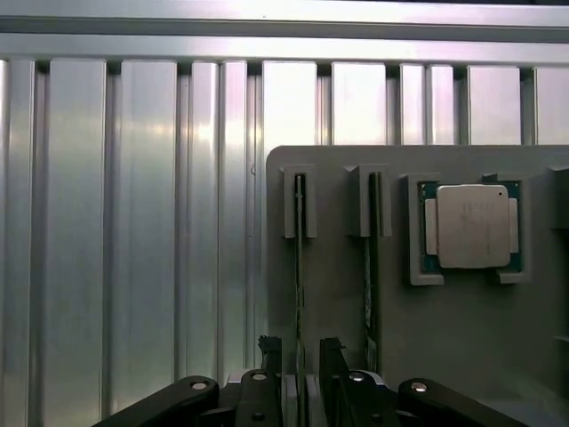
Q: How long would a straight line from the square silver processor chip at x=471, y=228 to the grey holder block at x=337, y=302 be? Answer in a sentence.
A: It's about 3.1 inches.
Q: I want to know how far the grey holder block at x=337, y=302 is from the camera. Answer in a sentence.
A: The camera is 7.4 inches from the grey holder block at x=337, y=302.
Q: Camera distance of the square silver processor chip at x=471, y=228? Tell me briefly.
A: Depth: 7.0 inches.
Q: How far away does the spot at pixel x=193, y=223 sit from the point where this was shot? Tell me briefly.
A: 7.7 inches from the camera.
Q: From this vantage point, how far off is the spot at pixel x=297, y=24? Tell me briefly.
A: About 7.9 inches.
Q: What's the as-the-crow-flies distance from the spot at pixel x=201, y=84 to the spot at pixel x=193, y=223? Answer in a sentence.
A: It's about 3.1 inches.
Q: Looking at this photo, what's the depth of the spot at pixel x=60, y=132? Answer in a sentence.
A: The depth is 7.6 inches.
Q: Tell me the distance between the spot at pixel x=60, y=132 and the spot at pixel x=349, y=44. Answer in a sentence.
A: They're about 6.8 inches apart.
